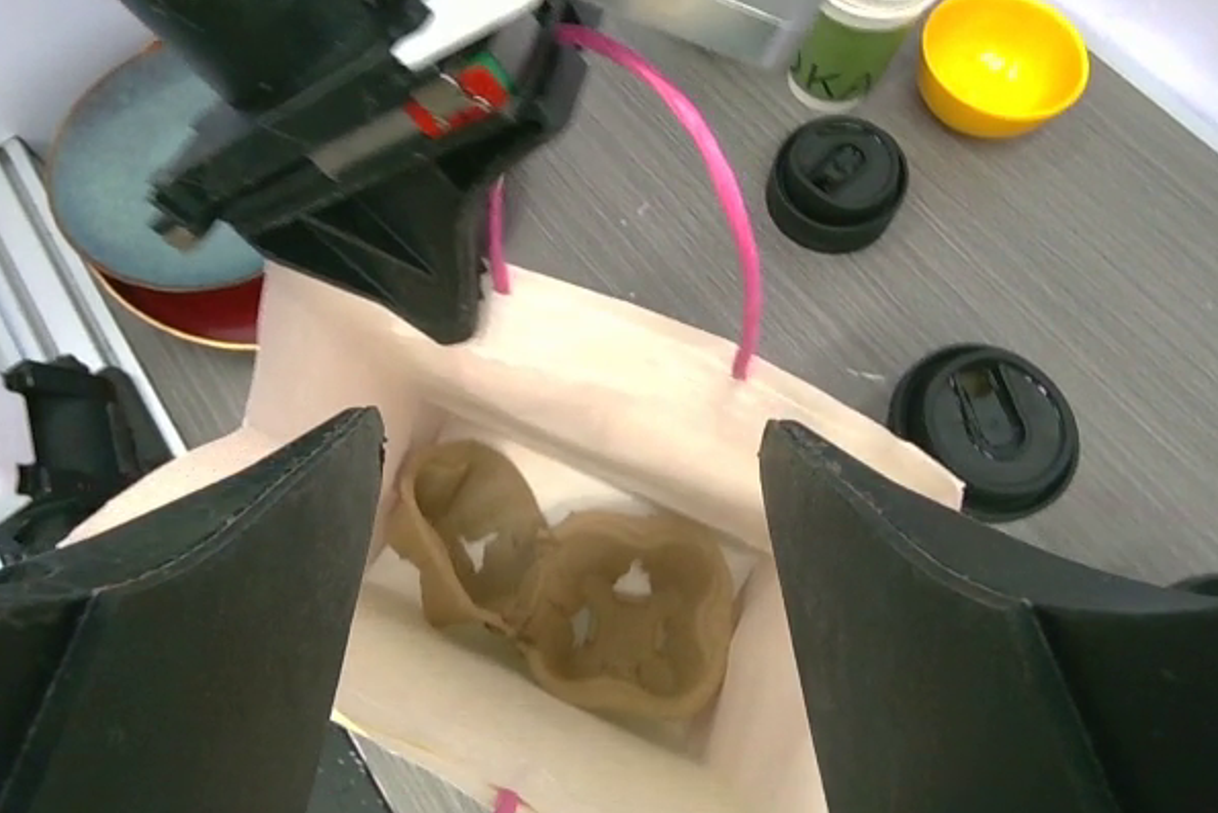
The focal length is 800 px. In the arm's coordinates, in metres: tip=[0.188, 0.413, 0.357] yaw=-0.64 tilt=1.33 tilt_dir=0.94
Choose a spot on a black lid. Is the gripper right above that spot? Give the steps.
Black lid: pixel (977, 406)
Spot straight below the gripper: (584, 620)
Error right in the picture ~ 0.187 m
Error up in the picture ~ 0.091 m
Picture right, in the arm's axes = (cos(yaw), sin(yaw)) = (cos(-0.64), sin(-0.64)) = (0.802, -0.597)
Picture up, in the arm's axes = (-sin(yaw), cos(yaw)) = (0.597, 0.802)
Move = error right * picture right + error up * picture up = 0.187 * (0.802, -0.597) + 0.091 * (0.597, 0.802) = (0.204, -0.039) m
Target = tip + move = (0.188, 0.413) + (0.204, -0.039) = (0.392, 0.374) m
Distance to move = sqrt(0.204**2 + (-0.039)**2) = 0.208 m
Lined up (within 0.02 m)? 0.208 >= 0.02, so no
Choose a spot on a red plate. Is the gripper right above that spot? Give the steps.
Red plate: pixel (218, 318)
Spot straight below the gripper: (584, 620)
Error right in the picture ~ -0.238 m
Error up in the picture ~ 0.188 m
Picture right, in the arm's axes = (cos(yaw), sin(yaw)) = (cos(-0.64), sin(-0.64)) = (0.802, -0.597)
Picture up, in the arm's axes = (-sin(yaw), cos(yaw)) = (0.597, 0.802)
Move = error right * picture right + error up * picture up = -0.238 * (0.802, -0.597) + 0.188 * (0.597, 0.802) = (-0.079, 0.293) m
Target = tip + move = (0.188, 0.413) + (-0.079, 0.293) = (0.109, 0.706) m
Distance to move = sqrt((-0.079)**2 + 0.293**2) = 0.303 m
Lined up (within 0.02 m)? 0.303 >= 0.02, so no
